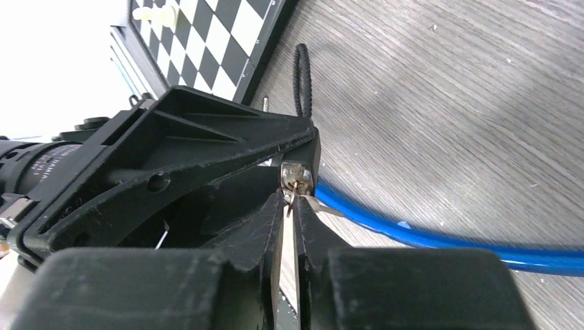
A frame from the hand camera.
### Check which of pixel (x=253, y=163) and pixel (x=196, y=60) is farther from the camera. Tell me briefly.
Pixel (x=196, y=60).

### How far does the camera sit from pixel (x=53, y=93), in cm? Tell me briefly.
Approximately 64.5 cm.

### What distance separates pixel (x=447, y=182) from the camera, in cm? Tell me briefly.
Somewhere near 18.6 cm.

### Is pixel (x=222, y=129) nearer than 23 cm to the camera or not?
Yep.

### Give an estimate of the distance between pixel (x=196, y=60) and pixel (x=376, y=140). Answer in cm. Tell me briefly.
About 23.7 cm apart.

### For pixel (x=151, y=139) and pixel (x=376, y=140), whose distance to the camera is larger? Answer in a sentence.
It's pixel (x=376, y=140).

